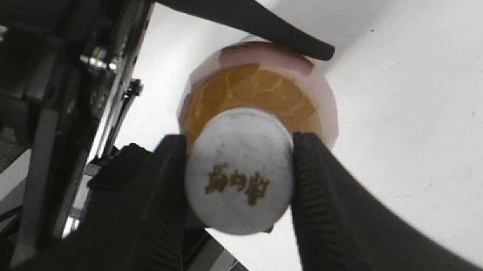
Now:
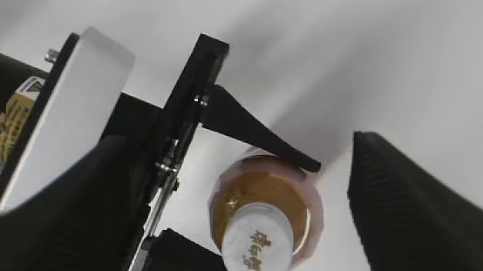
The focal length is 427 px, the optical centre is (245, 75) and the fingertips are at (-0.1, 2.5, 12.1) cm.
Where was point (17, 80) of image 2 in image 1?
out of view
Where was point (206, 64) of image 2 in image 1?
out of view
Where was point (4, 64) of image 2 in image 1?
out of view
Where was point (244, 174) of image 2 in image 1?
[223, 69]
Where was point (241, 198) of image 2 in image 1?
[219, 101]
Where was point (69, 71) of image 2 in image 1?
out of view
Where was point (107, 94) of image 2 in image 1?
out of view
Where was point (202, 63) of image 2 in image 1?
out of view
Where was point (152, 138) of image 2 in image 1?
[71, 18]
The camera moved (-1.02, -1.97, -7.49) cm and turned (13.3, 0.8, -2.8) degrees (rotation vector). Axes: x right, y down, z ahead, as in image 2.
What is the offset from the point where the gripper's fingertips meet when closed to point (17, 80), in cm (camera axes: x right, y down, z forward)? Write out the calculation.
In image 1: out of view, so can't triangulate
Depth by eye ~ 22.2 cm
Right of the camera ~ -11.7 cm
Down from the camera ~ 0.2 cm
Offset = (right, down, depth) - fingertips = (-11.7, 0.2, 22.2) - (-0.1, 2.5, 12.1) = (-11.6, -2.3, 10.1) cm
Would closing now pinch that exact spot? no
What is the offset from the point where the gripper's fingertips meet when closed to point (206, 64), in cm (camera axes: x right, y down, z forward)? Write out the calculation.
In image 1: out of view, so can't triangulate
Depth by eye ~ 24.4 cm
Right of the camera = (x - centre x) * depth / focal length = (206 - 245) * 24.4 / 427 = -2.2 cm
Down from the camera = (y - centre y) * depth / focal length = (64 - 75) * 24.4 / 427 = -0.6 cm
Offset = (right, down, depth) - fingertips = (-2.2, -0.6, 24.4) - (-0.1, 2.5, 12.1) = (-2.1, -3.1, 12.3) cm
Would closing now pinch that exact spot? no
